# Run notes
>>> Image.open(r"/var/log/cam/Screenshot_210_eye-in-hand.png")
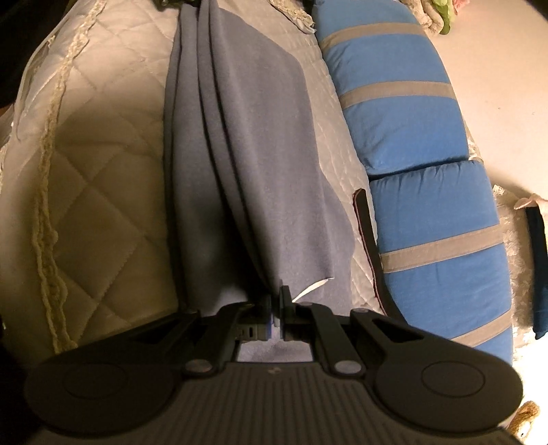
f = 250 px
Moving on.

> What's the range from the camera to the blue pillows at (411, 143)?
About 0.487 metres.
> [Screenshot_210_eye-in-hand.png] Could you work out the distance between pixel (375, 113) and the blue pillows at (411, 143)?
Close to 0.108 metres.
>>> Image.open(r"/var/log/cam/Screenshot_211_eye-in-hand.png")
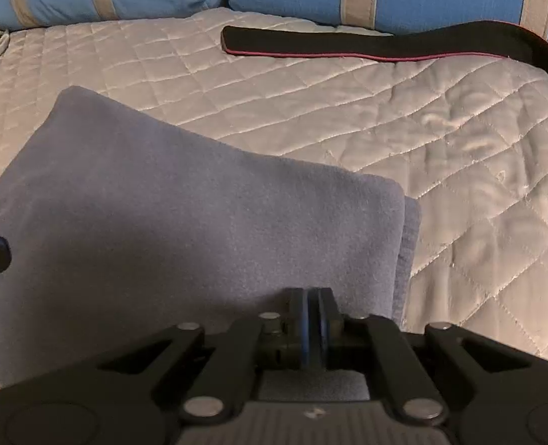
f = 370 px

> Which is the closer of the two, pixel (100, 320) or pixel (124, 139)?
Pixel (100, 320) is in front.
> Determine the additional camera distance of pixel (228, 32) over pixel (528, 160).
It's 0.150 metres farther away.
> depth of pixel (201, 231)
0.170 metres or so.
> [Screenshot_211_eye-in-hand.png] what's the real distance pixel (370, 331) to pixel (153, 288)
0.099 metres or so.
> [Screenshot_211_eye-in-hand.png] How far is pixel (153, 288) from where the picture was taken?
Depth: 0.151 metres.
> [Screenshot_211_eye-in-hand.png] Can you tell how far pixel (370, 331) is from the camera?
I'd say 0.087 metres.
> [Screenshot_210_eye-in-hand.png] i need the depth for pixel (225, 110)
0.141 metres or so.
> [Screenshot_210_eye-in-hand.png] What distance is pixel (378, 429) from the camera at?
The depth is 0.034 metres.
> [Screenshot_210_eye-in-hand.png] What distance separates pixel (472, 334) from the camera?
Depth: 0.395 metres.
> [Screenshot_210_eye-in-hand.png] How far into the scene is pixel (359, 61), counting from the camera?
Depth: 0.500 metres.
